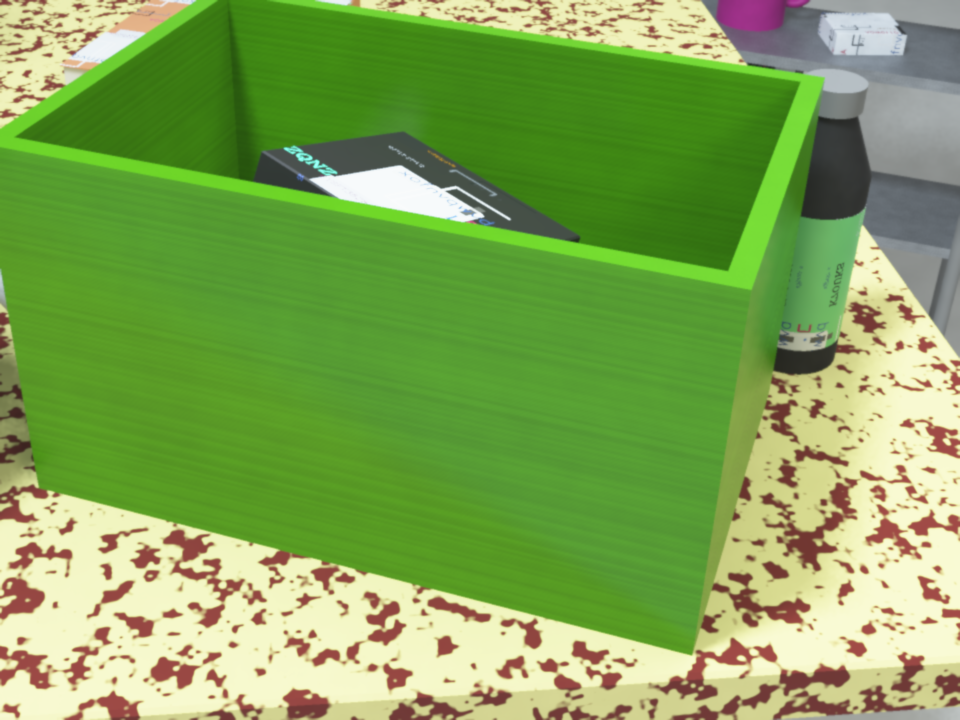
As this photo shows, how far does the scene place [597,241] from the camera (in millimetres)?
703

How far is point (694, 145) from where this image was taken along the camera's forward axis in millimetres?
660

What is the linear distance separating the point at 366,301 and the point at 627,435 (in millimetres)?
108

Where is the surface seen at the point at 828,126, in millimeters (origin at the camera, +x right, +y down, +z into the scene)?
(166, -111, 675)

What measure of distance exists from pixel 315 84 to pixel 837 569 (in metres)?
0.342

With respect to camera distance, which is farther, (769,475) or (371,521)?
(769,475)

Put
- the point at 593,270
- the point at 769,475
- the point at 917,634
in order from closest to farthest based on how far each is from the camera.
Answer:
the point at 593,270 → the point at 917,634 → the point at 769,475

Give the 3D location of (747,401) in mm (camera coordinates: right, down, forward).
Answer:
(108, 17, 574)

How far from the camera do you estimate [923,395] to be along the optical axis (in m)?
0.728

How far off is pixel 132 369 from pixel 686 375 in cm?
23.2

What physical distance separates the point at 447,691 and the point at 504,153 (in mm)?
273

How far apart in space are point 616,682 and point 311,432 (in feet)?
0.512

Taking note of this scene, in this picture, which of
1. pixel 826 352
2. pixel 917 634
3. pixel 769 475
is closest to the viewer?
pixel 917 634

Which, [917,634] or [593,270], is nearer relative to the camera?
[593,270]

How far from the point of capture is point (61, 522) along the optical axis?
0.622 m

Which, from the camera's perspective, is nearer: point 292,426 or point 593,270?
point 593,270

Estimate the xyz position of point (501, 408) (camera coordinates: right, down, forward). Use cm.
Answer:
(0.8, 1.8, 53.3)

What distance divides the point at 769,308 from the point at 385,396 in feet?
0.542

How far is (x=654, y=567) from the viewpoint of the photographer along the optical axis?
1.804 ft

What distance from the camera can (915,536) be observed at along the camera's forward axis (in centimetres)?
63.4

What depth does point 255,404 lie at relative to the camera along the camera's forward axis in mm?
572

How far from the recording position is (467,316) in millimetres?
516

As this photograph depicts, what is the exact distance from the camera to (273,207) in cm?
51.9
